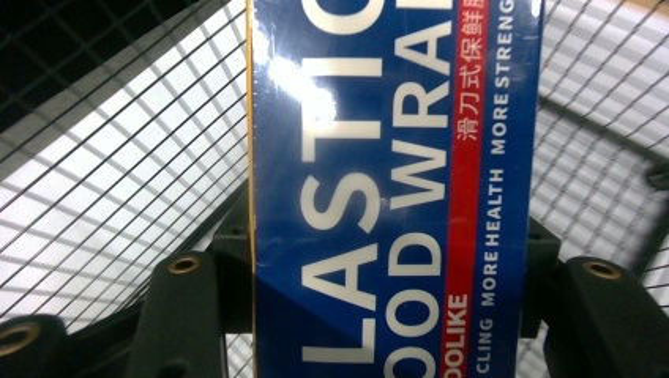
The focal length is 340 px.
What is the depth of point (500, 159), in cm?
5.5
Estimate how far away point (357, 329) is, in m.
0.058
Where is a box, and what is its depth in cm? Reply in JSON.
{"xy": [395, 158], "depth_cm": 5.4}
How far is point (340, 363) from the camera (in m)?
0.059
